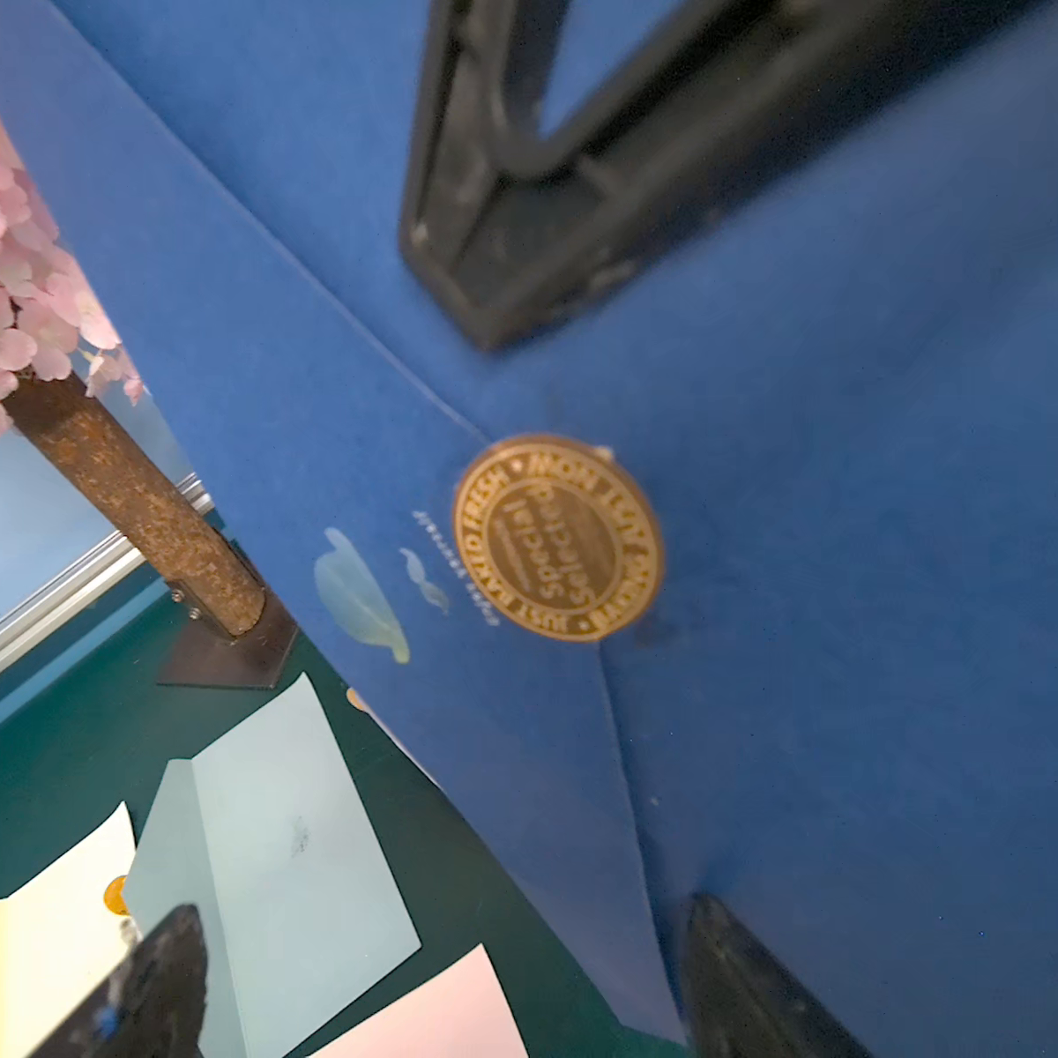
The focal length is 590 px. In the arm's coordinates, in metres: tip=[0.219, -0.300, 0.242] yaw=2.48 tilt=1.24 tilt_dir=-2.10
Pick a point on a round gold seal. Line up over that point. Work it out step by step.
Round gold seal: at (556, 526)
Going straight down, the gripper lands: below the picture
Error right in the picture ≈ 0.032 m
Error up in the picture ≈ 0.019 m
Picture right, in the arm's axes = (cos(yaw), sin(yaw)) = (cos(2.48), sin(2.48)) = (-0.789, 0.614)
Picture up, in the arm's axes = (-sin(yaw), cos(yaw)) = (-0.614, -0.789)
Move = error right × picture right + error up × picture up = 0.032 × (-0.789, 0.614) + 0.019 × (-0.614, -0.789) = (-0.037, 0.005) m
Target = tip + move = (0.219, -0.300) + (-0.037, 0.005) = (0.182, -0.295) m
Distance to move = √((-0.037)² + 0.005²) = 0.037 m
Lined up before the move (within 0.02 m)? 0.037 ≥ 0.02, so no
